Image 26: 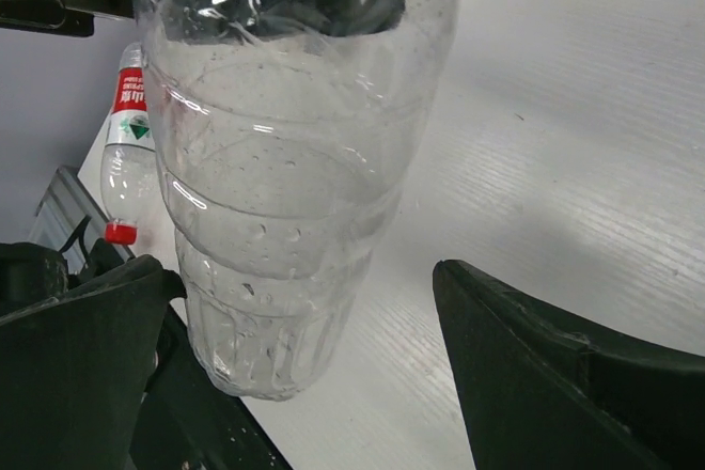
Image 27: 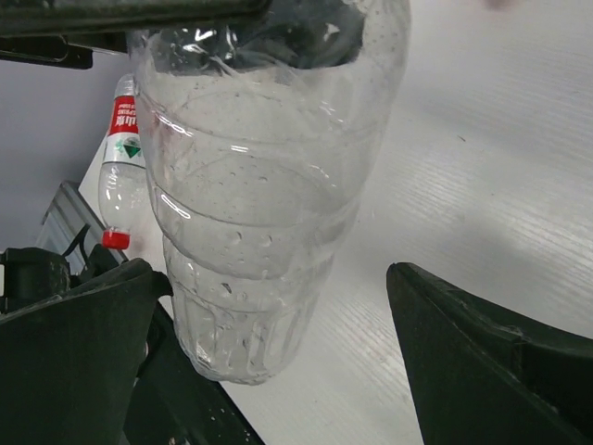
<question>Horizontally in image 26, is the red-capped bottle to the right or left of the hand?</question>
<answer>left</answer>
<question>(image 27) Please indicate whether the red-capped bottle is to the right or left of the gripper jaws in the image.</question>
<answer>left</answer>
